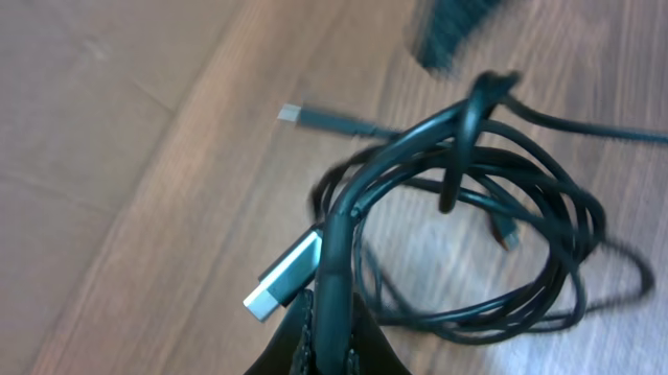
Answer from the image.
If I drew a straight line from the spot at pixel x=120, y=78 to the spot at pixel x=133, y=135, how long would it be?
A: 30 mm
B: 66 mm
B
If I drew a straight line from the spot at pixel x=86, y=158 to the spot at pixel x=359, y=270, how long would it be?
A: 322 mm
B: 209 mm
A
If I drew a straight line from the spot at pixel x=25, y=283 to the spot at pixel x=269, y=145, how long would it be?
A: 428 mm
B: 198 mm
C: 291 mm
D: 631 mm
C
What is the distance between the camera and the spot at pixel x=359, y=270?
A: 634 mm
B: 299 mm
B
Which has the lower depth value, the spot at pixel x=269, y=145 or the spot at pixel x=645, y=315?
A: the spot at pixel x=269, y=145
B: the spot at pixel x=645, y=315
B
